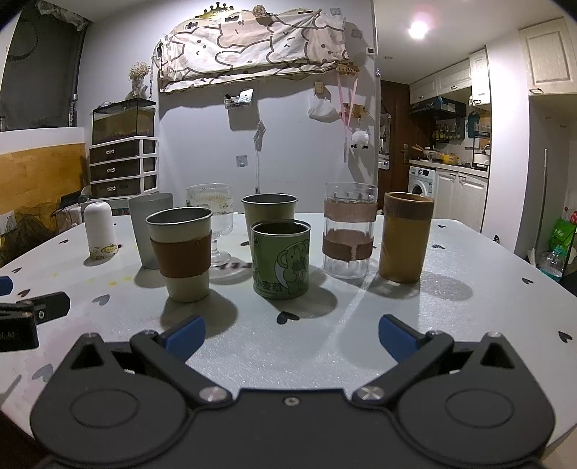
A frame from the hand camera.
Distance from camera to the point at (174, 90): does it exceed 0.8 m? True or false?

True.

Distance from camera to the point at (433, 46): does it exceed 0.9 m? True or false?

True.

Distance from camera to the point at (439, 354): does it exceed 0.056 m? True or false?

True.

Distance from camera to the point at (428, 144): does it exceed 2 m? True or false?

True.

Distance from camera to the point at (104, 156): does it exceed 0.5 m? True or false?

True.

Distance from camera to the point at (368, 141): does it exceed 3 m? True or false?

False.

